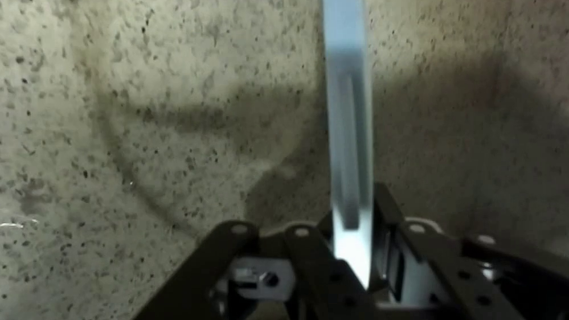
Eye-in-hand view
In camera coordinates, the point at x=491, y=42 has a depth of 38.9 cm.
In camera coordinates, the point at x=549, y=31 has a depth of 36.2 cm.
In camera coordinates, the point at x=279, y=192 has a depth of 30.3 cm.
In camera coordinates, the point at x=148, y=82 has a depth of 23.0 cm.
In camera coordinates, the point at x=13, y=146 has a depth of 20.3 cm.
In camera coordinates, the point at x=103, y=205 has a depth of 23.5 cm.
